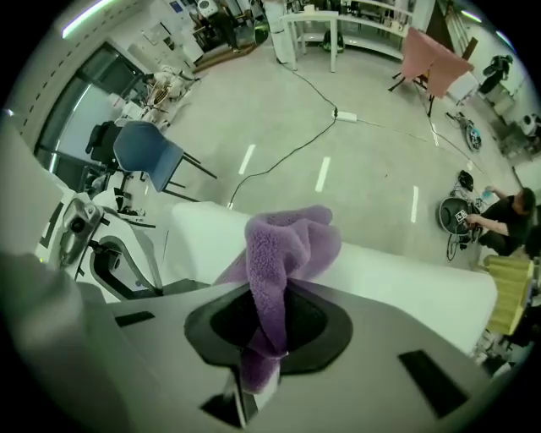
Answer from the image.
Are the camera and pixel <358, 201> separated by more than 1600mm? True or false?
false

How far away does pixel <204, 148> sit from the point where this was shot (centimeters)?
It's roughly 128.6cm from the lens.

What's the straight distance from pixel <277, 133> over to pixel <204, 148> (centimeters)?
I'd say 87.0cm.

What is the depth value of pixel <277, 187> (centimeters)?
Looks like 102.6cm.

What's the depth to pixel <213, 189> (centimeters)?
Estimated at 117.9cm.

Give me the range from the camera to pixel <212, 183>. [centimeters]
It's about 119.0cm away.

